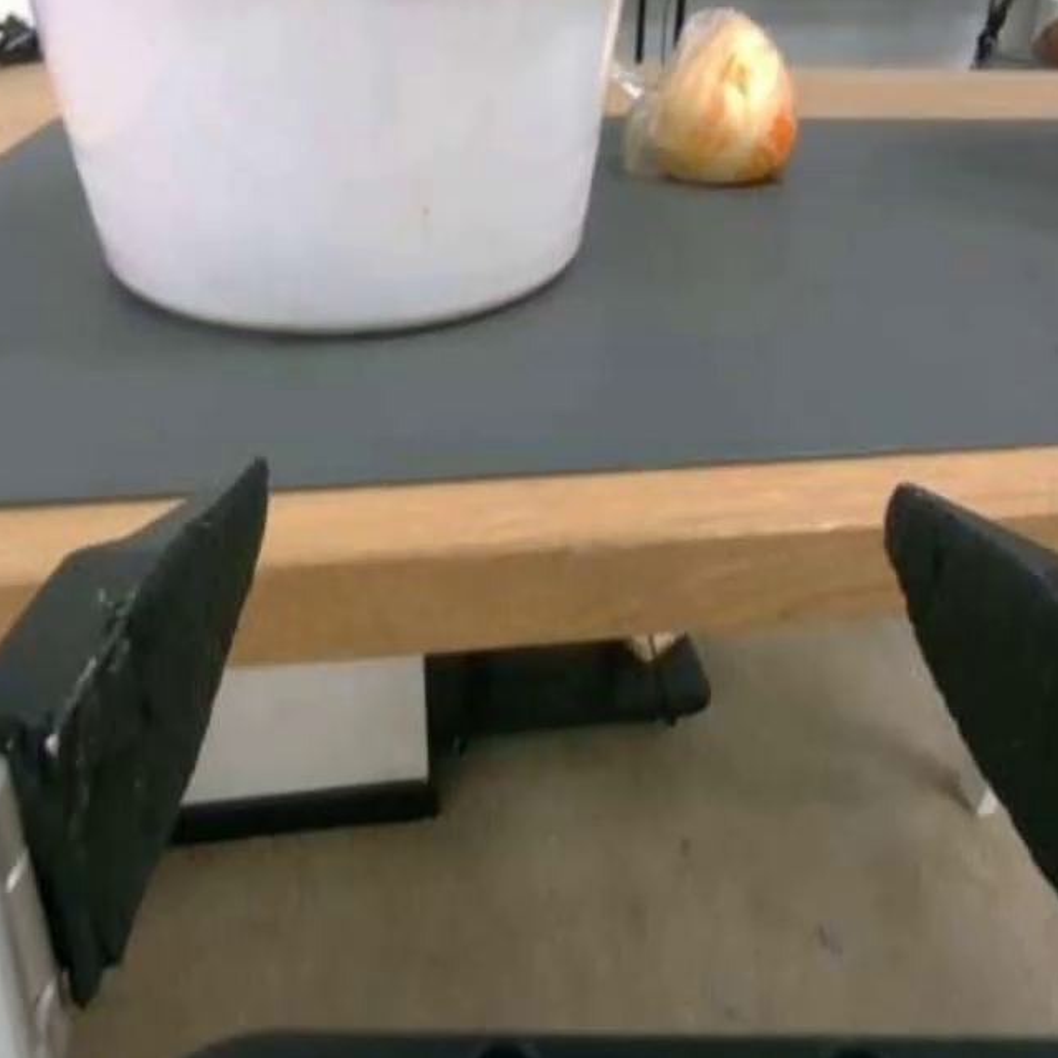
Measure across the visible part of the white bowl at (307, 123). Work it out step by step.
Actual size ≈ 18.0 cm
Endpoints: (66, 123), (599, 123)
Size in the image = 599 - 66 = 533 px
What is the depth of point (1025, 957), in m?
1.053
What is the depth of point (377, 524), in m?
0.207
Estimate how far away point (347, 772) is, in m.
1.132
